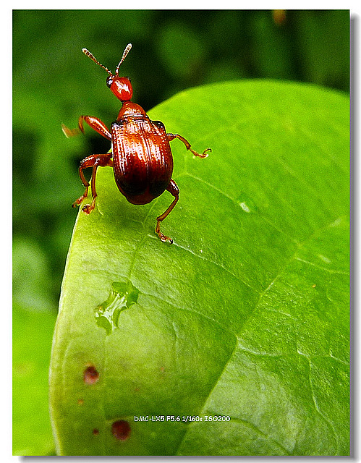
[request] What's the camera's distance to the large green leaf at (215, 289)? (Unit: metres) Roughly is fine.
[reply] 0.04 m
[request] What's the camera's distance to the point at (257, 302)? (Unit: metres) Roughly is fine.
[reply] 0.04 m
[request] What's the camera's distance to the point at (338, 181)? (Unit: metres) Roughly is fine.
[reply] 0.05 m
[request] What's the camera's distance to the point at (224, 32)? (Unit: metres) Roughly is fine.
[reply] 0.07 m
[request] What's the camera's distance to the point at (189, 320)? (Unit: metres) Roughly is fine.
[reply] 0.04 m
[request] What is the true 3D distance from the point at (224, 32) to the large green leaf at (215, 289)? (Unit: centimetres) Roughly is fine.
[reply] 3 cm
